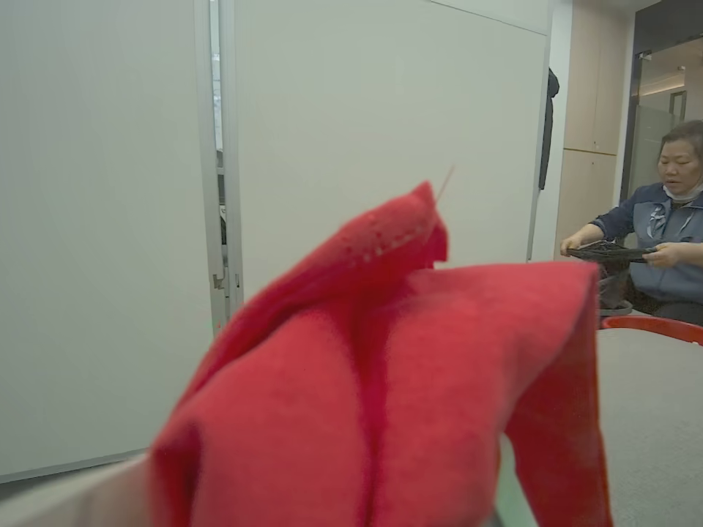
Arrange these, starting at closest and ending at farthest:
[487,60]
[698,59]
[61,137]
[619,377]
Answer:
[619,377]
[61,137]
[487,60]
[698,59]

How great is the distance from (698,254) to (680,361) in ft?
2.29

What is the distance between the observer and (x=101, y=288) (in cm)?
81.0

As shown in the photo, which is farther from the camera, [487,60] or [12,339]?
[487,60]

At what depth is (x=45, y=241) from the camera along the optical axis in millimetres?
757

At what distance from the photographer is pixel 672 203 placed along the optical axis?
1.36m

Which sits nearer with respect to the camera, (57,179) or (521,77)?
(57,179)

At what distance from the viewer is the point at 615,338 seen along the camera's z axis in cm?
82.8

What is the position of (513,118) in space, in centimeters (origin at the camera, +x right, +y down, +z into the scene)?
(53.0, -47.3, 115.2)

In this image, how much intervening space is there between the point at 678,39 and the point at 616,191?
155.6 cm

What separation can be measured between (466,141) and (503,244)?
14.37 inches

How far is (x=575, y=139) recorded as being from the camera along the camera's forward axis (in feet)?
11.34

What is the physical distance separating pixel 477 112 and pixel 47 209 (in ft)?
3.76

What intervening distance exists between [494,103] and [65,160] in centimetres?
115.5

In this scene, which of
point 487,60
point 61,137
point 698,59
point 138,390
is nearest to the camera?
point 61,137

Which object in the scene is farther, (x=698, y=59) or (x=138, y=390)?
(x=698, y=59)

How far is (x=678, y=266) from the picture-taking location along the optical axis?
4.204 feet

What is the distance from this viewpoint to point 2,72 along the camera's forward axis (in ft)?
2.23

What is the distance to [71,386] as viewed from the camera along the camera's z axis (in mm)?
813

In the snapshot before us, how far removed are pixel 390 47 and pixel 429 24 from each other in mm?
150

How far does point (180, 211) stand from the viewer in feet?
2.77

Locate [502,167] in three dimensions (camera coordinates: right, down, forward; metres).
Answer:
(0.495, -0.315, 1.160)

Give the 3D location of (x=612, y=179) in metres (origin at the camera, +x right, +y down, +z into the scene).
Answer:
(2.809, -0.903, 3.738)
